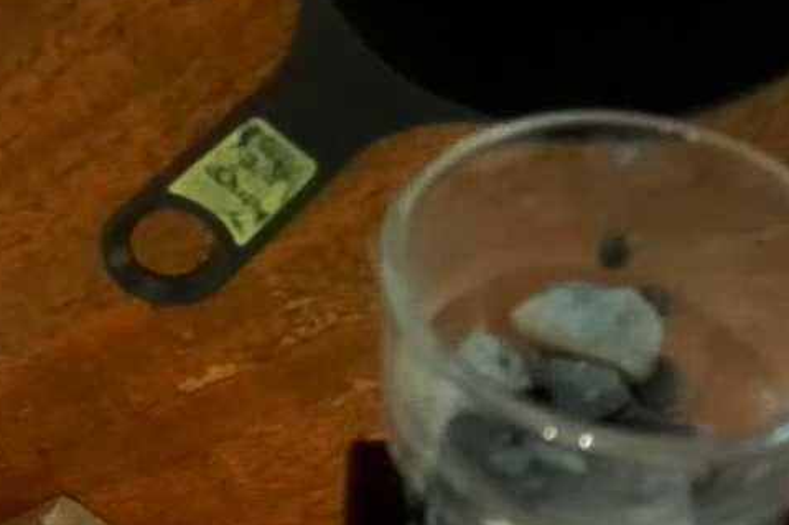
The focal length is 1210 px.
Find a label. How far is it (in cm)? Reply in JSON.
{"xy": [247, 176], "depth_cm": 20.2}
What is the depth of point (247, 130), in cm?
19.4
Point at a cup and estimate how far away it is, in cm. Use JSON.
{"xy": [636, 300], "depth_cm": 15.0}
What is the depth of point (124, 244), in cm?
22.8
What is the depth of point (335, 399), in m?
0.30
